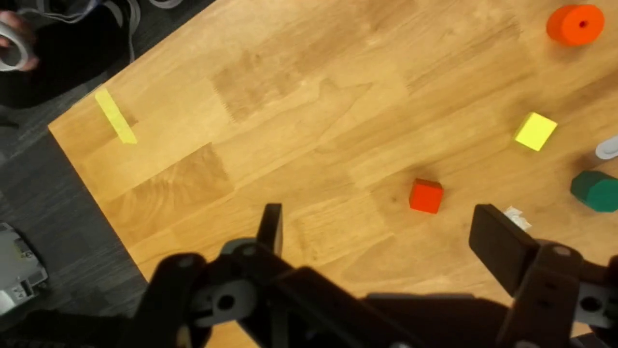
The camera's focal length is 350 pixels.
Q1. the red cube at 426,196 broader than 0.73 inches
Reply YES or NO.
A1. YES.

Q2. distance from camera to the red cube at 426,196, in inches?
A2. About 16.7 inches.

